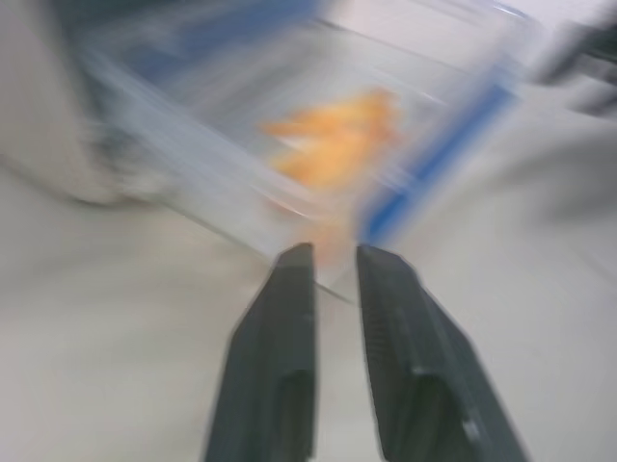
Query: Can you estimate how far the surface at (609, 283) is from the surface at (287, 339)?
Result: about 25.2 centimeters
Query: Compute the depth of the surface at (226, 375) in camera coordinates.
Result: about 6.2 centimeters
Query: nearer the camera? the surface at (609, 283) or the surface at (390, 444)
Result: the surface at (390, 444)
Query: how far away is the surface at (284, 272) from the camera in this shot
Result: about 7.8 centimeters
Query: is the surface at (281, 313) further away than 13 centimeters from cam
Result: nope
